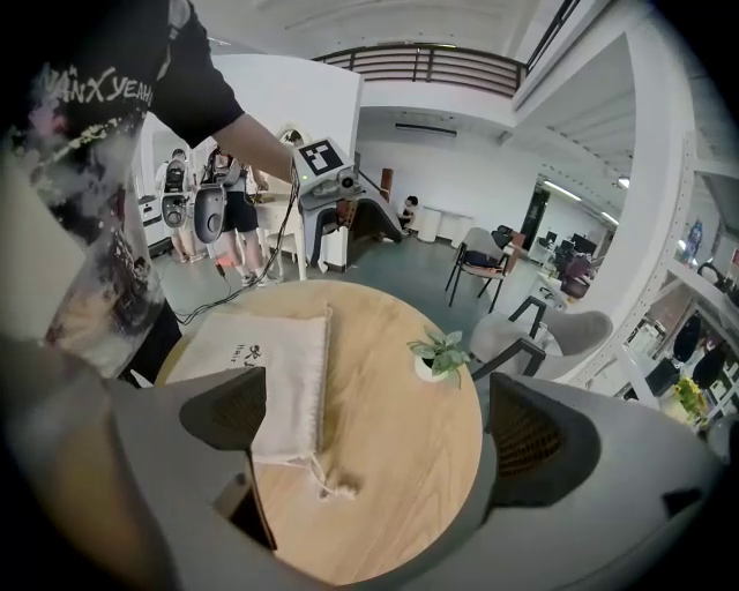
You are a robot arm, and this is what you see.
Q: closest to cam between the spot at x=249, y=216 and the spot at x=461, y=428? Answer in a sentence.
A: It's the spot at x=461, y=428.
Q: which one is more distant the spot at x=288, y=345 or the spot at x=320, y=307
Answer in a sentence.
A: The spot at x=320, y=307 sits farther back.
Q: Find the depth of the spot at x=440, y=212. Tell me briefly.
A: Depth: 335.7 cm.
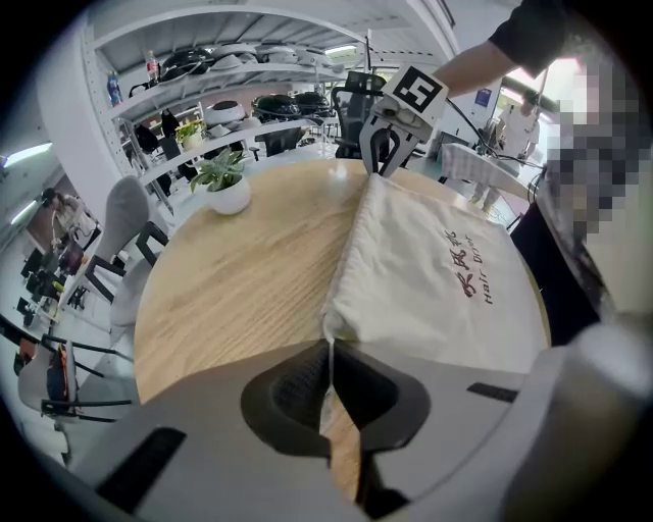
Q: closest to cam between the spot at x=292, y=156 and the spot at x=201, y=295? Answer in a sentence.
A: It's the spot at x=201, y=295.
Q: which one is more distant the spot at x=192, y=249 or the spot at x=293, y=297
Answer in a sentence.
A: The spot at x=192, y=249 sits farther back.
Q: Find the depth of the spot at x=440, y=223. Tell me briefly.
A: Depth: 19.2 cm.
